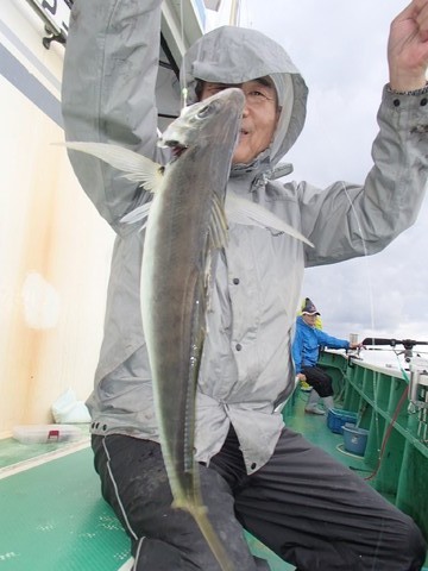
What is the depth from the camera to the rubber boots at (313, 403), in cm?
540.0
